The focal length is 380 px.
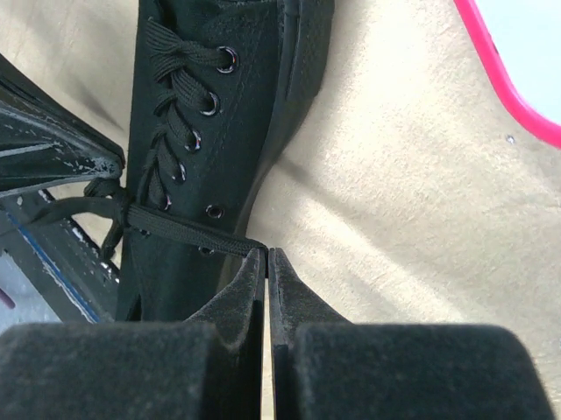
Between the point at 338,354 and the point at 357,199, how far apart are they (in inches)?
5.53

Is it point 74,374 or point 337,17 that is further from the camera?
point 337,17

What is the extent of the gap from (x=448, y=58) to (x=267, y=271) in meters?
0.10

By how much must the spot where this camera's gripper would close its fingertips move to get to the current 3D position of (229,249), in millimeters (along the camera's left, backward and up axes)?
(16, -10, 1)

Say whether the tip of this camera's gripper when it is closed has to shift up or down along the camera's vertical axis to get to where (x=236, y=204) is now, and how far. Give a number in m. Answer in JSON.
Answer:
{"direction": "up", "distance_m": 0.020}

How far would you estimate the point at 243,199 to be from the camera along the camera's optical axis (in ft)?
0.52

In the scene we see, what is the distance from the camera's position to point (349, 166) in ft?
0.55

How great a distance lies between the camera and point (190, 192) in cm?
15.1

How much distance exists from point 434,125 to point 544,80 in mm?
56

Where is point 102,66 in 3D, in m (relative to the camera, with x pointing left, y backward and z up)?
(0.111, -0.233, 0.089)

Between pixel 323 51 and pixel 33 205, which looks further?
pixel 33 205

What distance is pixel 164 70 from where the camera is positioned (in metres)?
0.14

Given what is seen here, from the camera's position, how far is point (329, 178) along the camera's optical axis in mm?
174

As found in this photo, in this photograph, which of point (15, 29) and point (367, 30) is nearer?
point (367, 30)

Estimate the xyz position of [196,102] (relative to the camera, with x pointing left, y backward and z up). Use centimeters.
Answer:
(3.1, -13.8, 3.9)

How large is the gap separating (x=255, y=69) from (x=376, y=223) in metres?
0.08

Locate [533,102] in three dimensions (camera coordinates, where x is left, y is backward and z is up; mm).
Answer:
(-62, -94, 26)

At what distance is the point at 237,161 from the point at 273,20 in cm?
5.1

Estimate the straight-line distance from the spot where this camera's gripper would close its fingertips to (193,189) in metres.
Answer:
0.04

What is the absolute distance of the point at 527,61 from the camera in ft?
0.30

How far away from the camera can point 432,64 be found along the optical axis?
0.14m

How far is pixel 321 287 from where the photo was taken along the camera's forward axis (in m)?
0.19

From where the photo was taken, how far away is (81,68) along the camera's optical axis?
9.63 inches

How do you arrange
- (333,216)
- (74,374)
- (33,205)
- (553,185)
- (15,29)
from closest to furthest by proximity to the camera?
1. (74,374)
2. (553,185)
3. (333,216)
4. (15,29)
5. (33,205)

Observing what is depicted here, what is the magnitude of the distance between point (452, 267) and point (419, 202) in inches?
1.17

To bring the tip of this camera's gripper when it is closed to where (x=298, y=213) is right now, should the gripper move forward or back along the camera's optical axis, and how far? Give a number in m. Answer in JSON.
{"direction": "forward", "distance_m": 0.038}

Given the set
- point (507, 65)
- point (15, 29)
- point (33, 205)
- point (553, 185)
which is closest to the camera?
point (507, 65)
